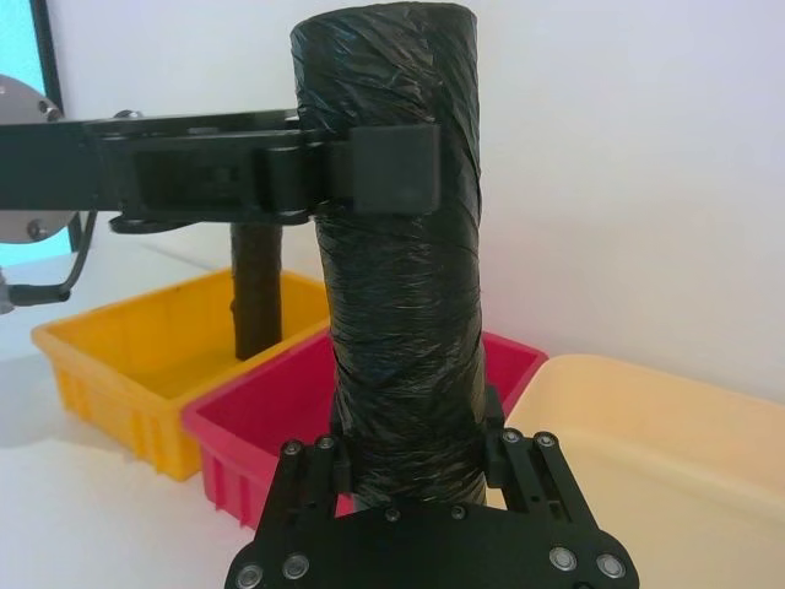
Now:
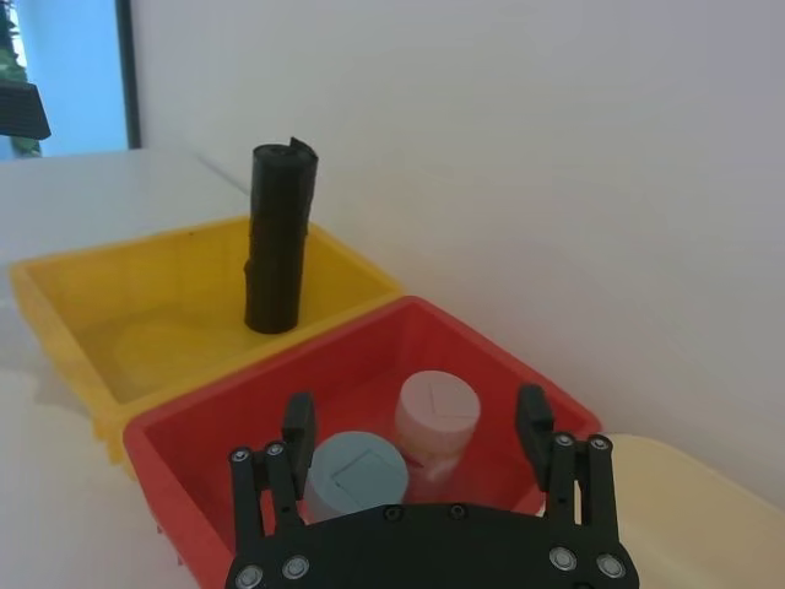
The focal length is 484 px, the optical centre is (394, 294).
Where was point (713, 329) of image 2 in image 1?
[602, 266]
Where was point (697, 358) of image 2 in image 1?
[599, 292]
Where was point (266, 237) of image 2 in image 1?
[249, 273]
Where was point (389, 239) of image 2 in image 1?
hidden
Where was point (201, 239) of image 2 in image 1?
[186, 293]
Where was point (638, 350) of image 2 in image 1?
[558, 300]
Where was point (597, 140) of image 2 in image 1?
[489, 152]
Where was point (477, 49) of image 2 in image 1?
hidden
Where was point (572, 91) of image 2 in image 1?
hidden
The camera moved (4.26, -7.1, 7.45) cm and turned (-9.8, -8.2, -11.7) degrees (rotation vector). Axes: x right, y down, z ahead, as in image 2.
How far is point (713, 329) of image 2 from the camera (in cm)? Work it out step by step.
Same point in image 1: (602, 266)
Lens distortion: small
Without the rotation = (602, 266) rotated by (9.8, 8.2, 11.7) degrees = (705, 231)
Shift in y = 231 - 329 = -98 px
Pixels from centre = 231 - 294 = -63 px
Depth = (focal length * move down - pixels from centre * move ahead) / shift = (484 * (-7.1) - (-63) * 7.45) / (-98) = (-3436.4 - (-469.35)) / (-98) = -2967.05 / (-98) = 30.3 cm
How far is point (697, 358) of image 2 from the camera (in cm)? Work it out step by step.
Same point in image 1: (599, 292)
Lens distortion: small
Without the rotation = (599, 292) rotated by (9.8, 8.2, 11.7) degrees = (693, 259)
Shift in y = 259 - 358 = -99 px
Pixels from centre = 259 - 294 = -35 px
Depth = (focal length * move down - pixels from centre * move ahead) / shift = (484 * (-7.1) - (-35) * 7.45) / (-99) = (-3436.4 - (-260.75)) / (-99) = -3175.65 / (-99) = 32.1 cm
